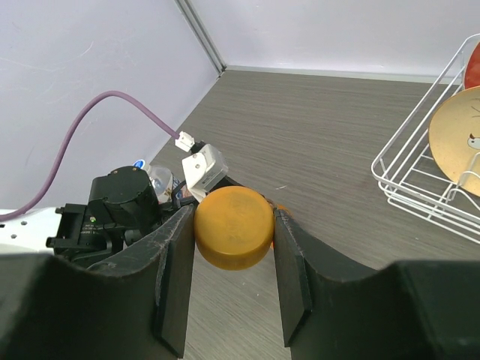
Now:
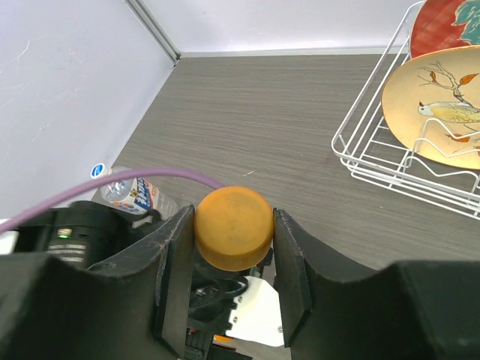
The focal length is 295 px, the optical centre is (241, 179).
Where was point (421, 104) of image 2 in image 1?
[471, 136]
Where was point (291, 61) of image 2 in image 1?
[335, 83]
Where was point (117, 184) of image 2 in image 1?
[153, 181]
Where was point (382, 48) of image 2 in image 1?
[432, 77]
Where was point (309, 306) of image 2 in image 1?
on the gripper
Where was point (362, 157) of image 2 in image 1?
[401, 184]
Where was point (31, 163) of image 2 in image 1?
[76, 153]
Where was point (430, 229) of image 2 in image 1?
hidden
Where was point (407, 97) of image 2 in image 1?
[457, 128]
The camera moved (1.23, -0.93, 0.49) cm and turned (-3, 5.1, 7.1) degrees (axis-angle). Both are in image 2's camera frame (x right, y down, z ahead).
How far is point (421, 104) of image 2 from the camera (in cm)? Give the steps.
Same point in image 1: (471, 136)
Lens distortion: small
With the camera's turn undone = (471, 136) rotated by (3, -5.1, -7.1) degrees = (426, 98)
Parallax in y = 98 - 104 = -6 px, too small to triangulate
Depth by eye ~ 39.7 cm
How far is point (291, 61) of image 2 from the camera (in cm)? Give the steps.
Same point in image 1: (335, 83)
Lens distortion: small
With the camera's turn undone = (335, 83) rotated by (3, -5.1, -7.1) degrees = (295, 59)
Parallax in x = 295 - 291 = 4 px, too small to triangulate
Depth by eye ~ 70.0 cm
